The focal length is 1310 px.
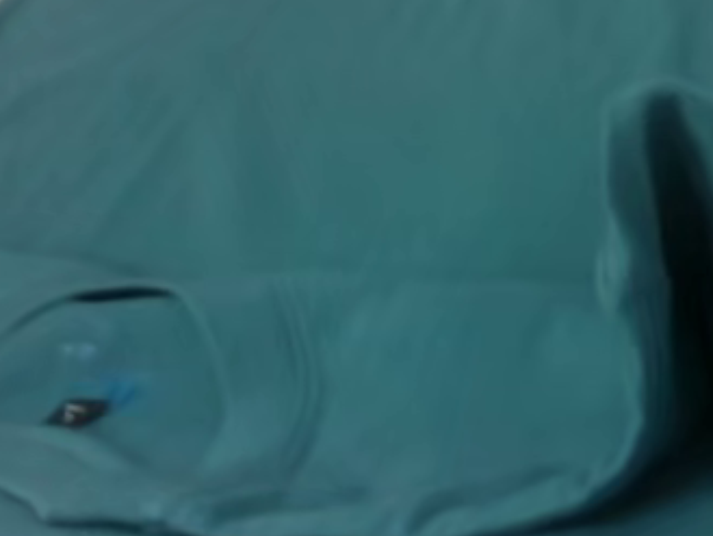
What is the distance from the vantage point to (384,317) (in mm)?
392

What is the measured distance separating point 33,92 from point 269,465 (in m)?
0.294

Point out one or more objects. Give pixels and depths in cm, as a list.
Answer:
- small dark label (72, 413): 43.5 cm

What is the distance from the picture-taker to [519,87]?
436 millimetres

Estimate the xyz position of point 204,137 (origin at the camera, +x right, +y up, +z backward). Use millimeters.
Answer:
(-58, 50, -511)

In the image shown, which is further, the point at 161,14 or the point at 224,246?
the point at 161,14

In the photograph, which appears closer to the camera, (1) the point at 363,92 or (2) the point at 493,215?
(2) the point at 493,215

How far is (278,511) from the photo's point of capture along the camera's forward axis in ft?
1.171

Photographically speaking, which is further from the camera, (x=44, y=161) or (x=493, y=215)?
(x=44, y=161)

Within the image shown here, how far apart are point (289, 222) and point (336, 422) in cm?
9.7

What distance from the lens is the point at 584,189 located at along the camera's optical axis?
38.7 centimetres

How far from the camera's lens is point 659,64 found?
0.409 metres

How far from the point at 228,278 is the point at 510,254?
106mm

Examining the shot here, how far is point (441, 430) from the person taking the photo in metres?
0.352

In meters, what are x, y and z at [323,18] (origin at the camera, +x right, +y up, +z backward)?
(-0.013, 0.100, -0.528)

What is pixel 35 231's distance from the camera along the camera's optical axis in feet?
1.716

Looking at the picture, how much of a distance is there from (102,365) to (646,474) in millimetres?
203

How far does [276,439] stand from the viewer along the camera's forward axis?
37.9cm
